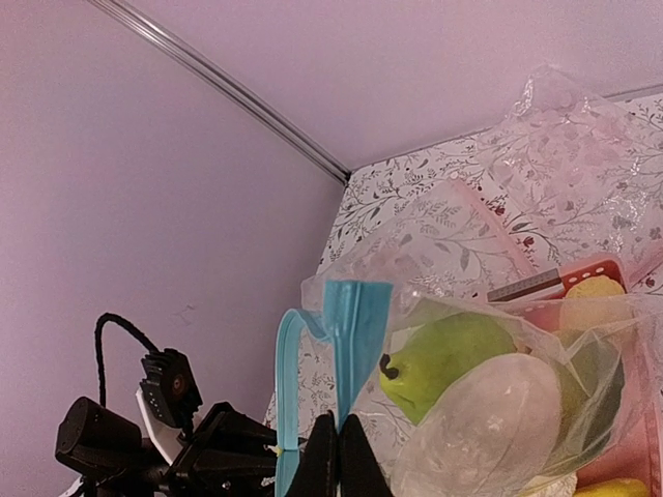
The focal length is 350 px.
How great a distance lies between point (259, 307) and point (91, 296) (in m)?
0.34

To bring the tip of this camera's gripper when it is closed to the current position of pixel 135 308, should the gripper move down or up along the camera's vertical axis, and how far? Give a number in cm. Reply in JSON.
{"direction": "down", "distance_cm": 5.5}

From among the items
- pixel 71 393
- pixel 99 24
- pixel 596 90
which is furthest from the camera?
pixel 99 24

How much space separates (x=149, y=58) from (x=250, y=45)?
8.45 inches

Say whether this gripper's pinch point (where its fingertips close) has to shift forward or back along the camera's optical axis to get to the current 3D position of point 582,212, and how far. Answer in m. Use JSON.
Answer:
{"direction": "forward", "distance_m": 0.280}

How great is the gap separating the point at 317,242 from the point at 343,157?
0.691 feet

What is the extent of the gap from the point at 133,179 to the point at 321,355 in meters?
0.46

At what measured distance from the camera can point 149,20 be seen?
0.55m

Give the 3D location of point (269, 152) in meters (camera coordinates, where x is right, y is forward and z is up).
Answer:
(-0.141, 0.761, 0.209)

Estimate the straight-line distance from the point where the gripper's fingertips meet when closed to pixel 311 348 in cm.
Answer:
55.7

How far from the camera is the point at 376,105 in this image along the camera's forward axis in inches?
25.12

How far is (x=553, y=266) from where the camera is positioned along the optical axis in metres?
0.38

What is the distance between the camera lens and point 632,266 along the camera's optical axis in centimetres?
29.6

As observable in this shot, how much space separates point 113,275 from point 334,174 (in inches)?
22.10

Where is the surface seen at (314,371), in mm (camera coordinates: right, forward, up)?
(-33, 597, -219)

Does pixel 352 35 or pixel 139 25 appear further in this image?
pixel 139 25

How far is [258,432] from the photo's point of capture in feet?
0.78

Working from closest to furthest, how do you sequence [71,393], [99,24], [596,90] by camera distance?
[596,90] → [71,393] → [99,24]

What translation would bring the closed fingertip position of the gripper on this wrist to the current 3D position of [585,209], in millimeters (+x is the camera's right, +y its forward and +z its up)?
(322, 278, 100)

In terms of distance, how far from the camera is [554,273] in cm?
29.5

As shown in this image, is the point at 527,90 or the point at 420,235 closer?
the point at 527,90

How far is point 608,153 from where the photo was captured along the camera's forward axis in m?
0.37

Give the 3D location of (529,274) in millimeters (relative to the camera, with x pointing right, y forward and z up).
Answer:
(241, 387, -35)

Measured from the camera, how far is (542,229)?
1.348 ft

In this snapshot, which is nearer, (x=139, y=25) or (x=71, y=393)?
(x=71, y=393)

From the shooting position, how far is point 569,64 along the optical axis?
0.40m

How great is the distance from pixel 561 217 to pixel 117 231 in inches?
27.03
